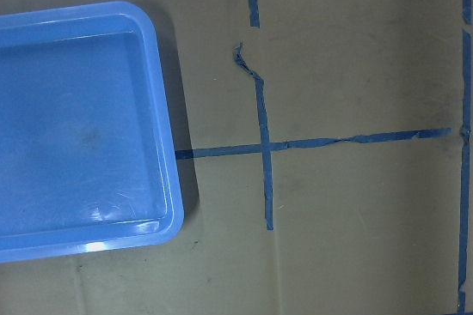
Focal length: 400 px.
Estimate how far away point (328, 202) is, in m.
0.482
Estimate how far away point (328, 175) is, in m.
0.475
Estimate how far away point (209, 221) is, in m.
0.484
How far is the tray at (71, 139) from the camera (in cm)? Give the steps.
True span: about 26.5 cm
Edge pixels: (57, 9), (86, 252)
Span in pixels = sqrt((86 - 57)^2 + (252 - 9)^2) = 245 px
Distance = focal length * true span / span in pixels = 400 * 26.5 / 245 = 43.3 cm
